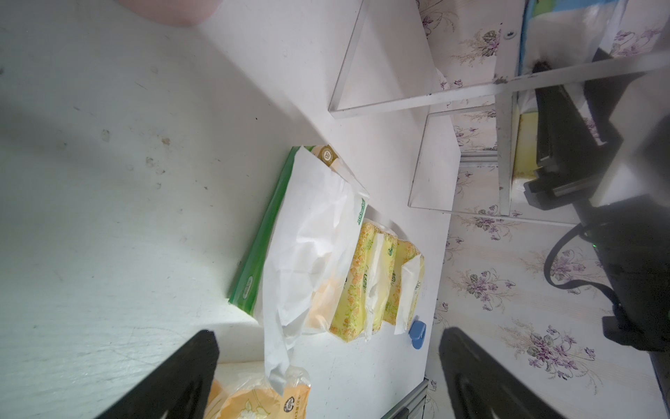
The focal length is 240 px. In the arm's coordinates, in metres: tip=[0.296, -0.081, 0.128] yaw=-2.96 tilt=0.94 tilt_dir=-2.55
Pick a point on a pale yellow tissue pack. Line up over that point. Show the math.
Pale yellow tissue pack: pixel (408, 268)
Where the gripper would land: (263, 301)
Offset right in the picture ~ 0.280 m
Offset up in the picture ~ -0.077 m, ignoring height (the point only appears above the landing spot because of the viewpoint)
Picture right, in the arm's axes = (cos(yaw), sin(yaw)) = (cos(-2.96), sin(-2.96)) = (-0.984, -0.181)
Picture up, in the arm's axes = (-sin(yaw), cos(yaw)) = (0.181, -0.984)
Move = offset right * picture right + offset up * picture up = 0.280 * (-0.984, -0.181) + (-0.077) * (0.181, -0.984) = (-0.289, 0.025) m
New position = tip + move = (0.296, -0.081) + (-0.289, 0.025) = (0.007, -0.056) m
Distance to move = sqrt((-0.289)**2 + 0.025**2) = 0.290 m
Lined up before the move (within 0.02 m)? 0.290 >= 0.02, so no
